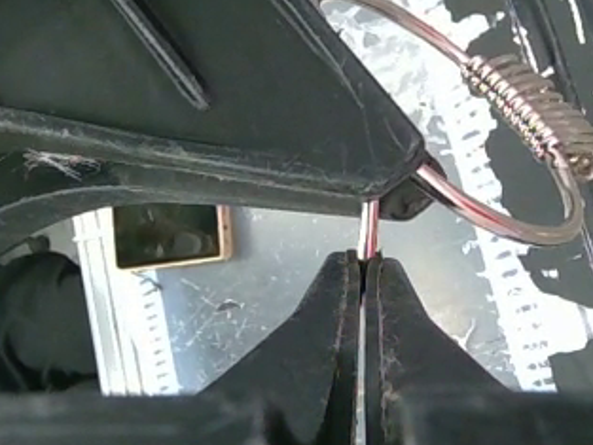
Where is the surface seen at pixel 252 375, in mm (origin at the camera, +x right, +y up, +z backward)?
(-5, -17, -85)

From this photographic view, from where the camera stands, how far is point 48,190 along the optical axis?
164 mm

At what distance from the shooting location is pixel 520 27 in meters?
0.423

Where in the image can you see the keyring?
(537, 110)

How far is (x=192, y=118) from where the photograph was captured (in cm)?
12.7

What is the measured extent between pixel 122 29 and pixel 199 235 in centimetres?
49.5

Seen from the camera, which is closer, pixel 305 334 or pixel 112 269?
pixel 305 334

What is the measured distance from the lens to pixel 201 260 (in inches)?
24.43

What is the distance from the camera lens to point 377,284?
11.9cm

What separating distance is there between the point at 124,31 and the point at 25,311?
76.4cm

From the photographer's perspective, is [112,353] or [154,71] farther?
[112,353]

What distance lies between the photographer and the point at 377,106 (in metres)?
0.121

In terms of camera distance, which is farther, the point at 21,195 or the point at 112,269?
the point at 112,269

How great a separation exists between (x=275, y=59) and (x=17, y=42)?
0.046 meters

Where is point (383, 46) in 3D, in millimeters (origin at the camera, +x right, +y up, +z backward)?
(59, 119, -495)

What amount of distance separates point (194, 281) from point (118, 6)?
1.749 ft

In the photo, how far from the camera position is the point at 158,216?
0.662 meters

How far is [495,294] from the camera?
1.449 ft
